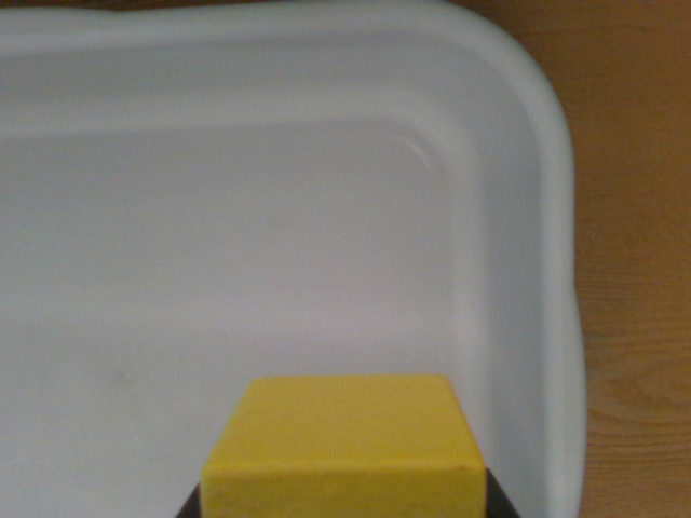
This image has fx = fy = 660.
Input: The surface at (5, 60) and the surface at (656, 164): distance? In mm, please.
Output: 445
Input: I'd like to know the distance between the surface at (83, 267) and the surface at (63, 126). In mm, please.
Output: 98
Input: Identify the one closer to the camera: the surface at (522, 304) or the surface at (83, 267).
Output: surface at (522, 304)
Input: the camera and the surface at (63, 126) less than 220mm apart?
Output: no
